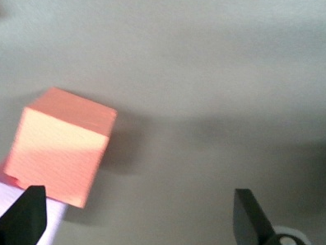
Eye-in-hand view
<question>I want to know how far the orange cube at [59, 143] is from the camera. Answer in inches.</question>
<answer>about 8.7 in</answer>
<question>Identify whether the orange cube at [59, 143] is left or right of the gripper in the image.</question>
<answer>left</answer>
